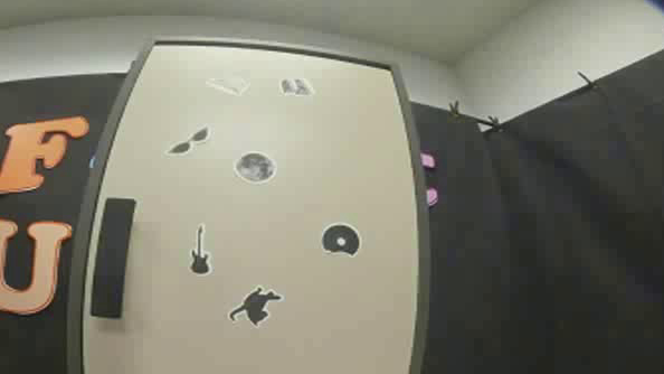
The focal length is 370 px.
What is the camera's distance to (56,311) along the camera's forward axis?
645 mm

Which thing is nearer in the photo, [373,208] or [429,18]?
[373,208]

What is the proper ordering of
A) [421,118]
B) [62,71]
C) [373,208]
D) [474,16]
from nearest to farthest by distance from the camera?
[373,208] < [421,118] < [62,71] < [474,16]

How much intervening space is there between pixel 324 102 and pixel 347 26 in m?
2.424

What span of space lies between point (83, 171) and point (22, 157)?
0.651 feet

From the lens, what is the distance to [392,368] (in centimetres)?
35.4

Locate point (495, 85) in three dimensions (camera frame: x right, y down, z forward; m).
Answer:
(1.248, -0.890, 2.384)

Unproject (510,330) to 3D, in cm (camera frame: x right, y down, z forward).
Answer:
(61.3, 48.1, 97.7)

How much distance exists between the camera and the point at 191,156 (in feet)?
1.267

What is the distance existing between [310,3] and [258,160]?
2383 millimetres

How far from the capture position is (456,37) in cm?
259.1

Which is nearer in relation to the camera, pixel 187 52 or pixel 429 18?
pixel 187 52

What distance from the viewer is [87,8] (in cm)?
176.5

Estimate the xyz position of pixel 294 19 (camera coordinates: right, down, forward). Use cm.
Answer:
(-19.9, -144.0, 241.8)

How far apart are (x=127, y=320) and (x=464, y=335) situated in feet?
3.133

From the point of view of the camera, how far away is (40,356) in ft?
1.879

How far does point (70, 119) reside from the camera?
829 mm

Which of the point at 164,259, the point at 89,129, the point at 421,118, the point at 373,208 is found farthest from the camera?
the point at 421,118

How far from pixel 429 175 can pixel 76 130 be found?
3.623 ft

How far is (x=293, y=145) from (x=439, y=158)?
2.891 feet

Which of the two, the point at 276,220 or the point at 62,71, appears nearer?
the point at 276,220

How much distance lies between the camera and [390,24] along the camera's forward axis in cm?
250.5

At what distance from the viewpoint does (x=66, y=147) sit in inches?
31.49
